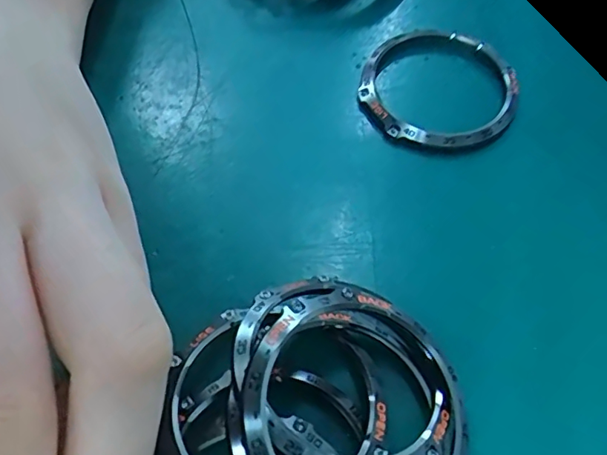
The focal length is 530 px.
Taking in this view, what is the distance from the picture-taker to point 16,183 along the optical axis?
0.09 meters

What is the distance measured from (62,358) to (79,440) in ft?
0.05

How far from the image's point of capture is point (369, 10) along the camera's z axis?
0.18m

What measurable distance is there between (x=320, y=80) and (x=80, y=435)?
130 millimetres

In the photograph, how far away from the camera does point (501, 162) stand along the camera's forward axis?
107 mm

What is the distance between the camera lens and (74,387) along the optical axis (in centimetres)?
8.6

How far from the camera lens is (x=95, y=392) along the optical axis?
0.08 metres

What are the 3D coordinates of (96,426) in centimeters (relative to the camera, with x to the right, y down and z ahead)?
(-3.4, 3.3, 8.6)

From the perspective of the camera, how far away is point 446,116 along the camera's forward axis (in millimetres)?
178

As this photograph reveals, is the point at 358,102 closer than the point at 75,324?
No

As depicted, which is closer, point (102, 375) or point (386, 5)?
point (102, 375)

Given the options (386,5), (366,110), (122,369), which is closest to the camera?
(122,369)

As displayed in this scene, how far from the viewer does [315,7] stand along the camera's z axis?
186 mm

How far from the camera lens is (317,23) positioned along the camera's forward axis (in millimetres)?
185

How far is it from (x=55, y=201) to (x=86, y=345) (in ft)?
0.09

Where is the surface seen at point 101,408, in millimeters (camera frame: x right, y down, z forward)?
(-33, 29, 85)

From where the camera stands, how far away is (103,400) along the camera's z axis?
0.08m

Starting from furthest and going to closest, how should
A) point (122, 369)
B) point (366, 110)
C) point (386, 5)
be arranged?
point (386, 5)
point (366, 110)
point (122, 369)

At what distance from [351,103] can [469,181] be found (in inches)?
1.93

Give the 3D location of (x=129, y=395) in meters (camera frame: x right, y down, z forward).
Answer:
(-0.028, 0.027, 0.084)

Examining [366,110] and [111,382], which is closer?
[111,382]
